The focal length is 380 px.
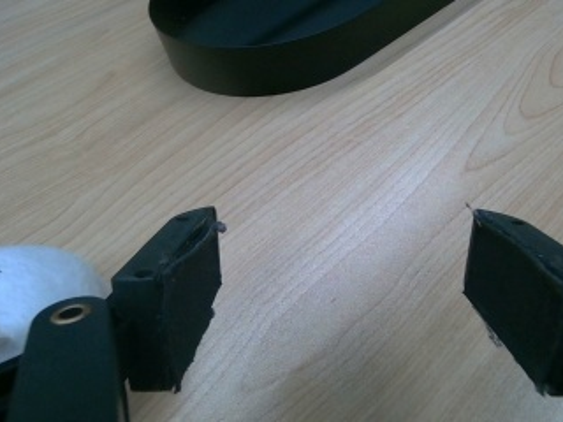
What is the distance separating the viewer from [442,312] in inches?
5.15

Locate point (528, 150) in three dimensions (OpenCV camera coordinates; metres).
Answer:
(0.112, -0.028, 0.165)

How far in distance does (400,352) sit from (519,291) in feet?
0.200

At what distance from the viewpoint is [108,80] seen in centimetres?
25.9

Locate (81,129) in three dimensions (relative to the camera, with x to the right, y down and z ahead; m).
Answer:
(-0.117, -0.048, 0.231)

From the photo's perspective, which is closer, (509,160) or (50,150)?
(509,160)

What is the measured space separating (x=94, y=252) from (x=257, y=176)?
80 millimetres

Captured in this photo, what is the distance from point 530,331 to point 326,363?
0.072 meters

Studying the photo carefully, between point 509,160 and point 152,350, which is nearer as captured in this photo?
point 152,350

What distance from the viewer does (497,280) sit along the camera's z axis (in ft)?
0.269

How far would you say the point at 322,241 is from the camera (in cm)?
15.7

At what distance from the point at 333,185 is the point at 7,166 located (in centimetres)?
18.3

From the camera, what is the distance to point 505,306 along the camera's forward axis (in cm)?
8.0

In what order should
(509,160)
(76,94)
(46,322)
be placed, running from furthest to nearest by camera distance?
(76,94)
(509,160)
(46,322)

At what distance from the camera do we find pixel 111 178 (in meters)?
0.201

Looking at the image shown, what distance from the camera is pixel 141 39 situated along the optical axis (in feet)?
0.938

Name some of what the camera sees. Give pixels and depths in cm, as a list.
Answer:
- white plush toy (13, 282): 10.7 cm

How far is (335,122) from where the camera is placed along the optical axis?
198mm
